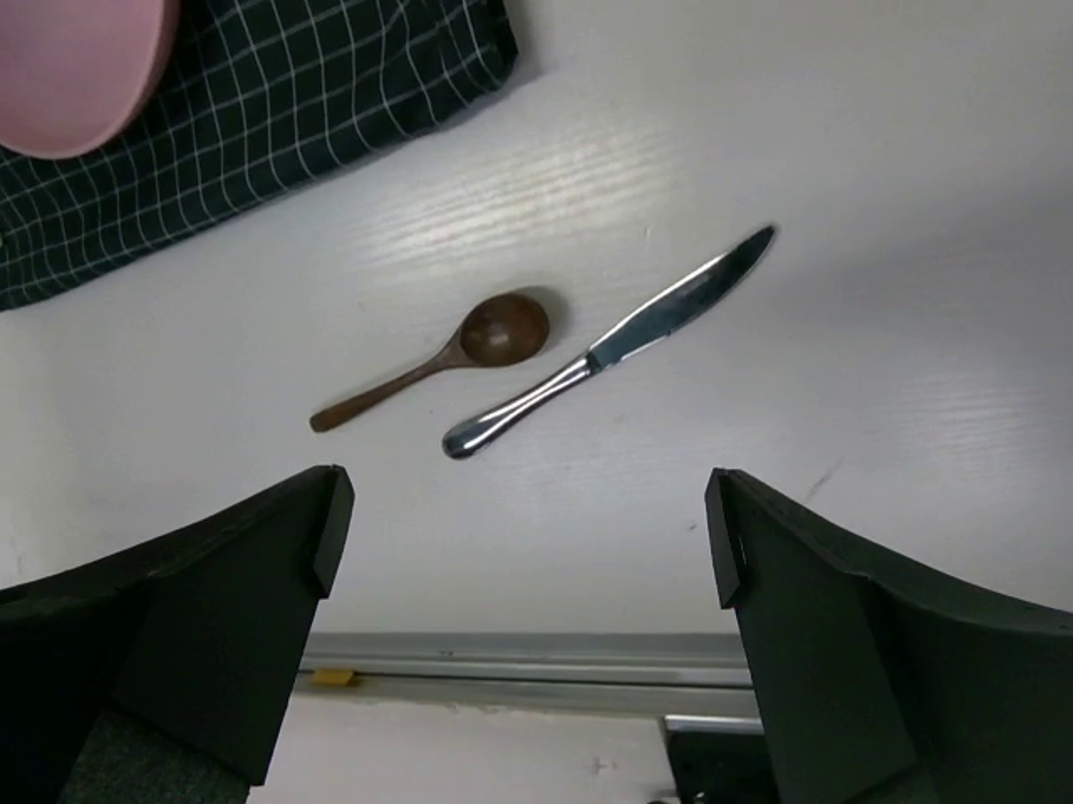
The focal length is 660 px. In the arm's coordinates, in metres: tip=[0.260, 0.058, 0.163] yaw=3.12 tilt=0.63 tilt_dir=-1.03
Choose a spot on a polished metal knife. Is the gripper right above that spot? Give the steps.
Polished metal knife: at (694, 293)
Where the gripper would land: (667, 332)
Error right in the picture ≈ 0.011 m
Error up in the picture ≈ 0.017 m
Picture right, in the arm's axes = (cos(yaw), sin(yaw)) = (cos(3.12), sin(3.12)) = (-1.000, 0.022)
Picture up, in the arm's axes = (-sin(yaw), cos(yaw)) = (-0.022, -1.000)
Move = error right × picture right + error up × picture up = 0.011 × (-1.000, 0.022) + 0.017 × (-0.022, -1.000) = (-0.011, -0.017) m
Target = tip + move = (0.260, 0.058) + (-0.011, -0.017) = (0.249, 0.041) m
Distance to move = √((-0.011)² + (-0.017)²) = 0.02025 m
Lined up (within 0.02 m)? 0.02025 ≥ 0.02, so no
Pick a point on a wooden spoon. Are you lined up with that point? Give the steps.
Wooden spoon: at (505, 330)
Where the gripper would land: (667, 332)
Error right in the picture ≈ -0.067 m
Error up in the picture ≈ -0.001 m
Picture right, in the arm's axes = (cos(yaw), sin(yaw)) = (cos(3.12), sin(3.12)) = (-1.000, 0.022)
Picture up, in the arm's axes = (-sin(yaw), cos(yaw)) = (-0.022, -1.000)
Move = error right × picture right + error up × picture up = -0.067 × (-1.000, 0.022) + (-0.001) × (-0.022, -1.000) = (0.067, 0.000) m
Target = tip + move = (0.260, 0.058) + (0.067, 0.000) = (0.327, 0.058) m
Distance to move = √(0.067² + 0.000²) = 0.067 m
Lined up (within 0.02 m)? 0.067 ≥ 0.02, so no
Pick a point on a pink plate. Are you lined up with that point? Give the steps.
Pink plate: at (84, 62)
Where the gripper would land: (667, 332)
Error right in the picture ≈ -0.299 m
Error up in the picture ≈ 0.116 m
Picture right, in the arm's axes = (cos(yaw), sin(yaw)) = (cos(3.12), sin(3.12)) = (-1.000, 0.022)
Picture up, in the arm's axes = (-sin(yaw), cos(yaw)) = (-0.022, -1.000)
Move = error right × picture right + error up × picture up = -0.299 × (-1.000, 0.022) + 0.116 × (-0.022, -1.000) = (0.296, -0.123) m
Target = tip + move = (0.260, 0.058) + (0.296, -0.123) = (0.556, -0.065) m
Distance to move = √(0.296² + (-0.123)²) = 0.321 m
Lined up (within 0.02 m)? 0.321 ≥ 0.02, so no
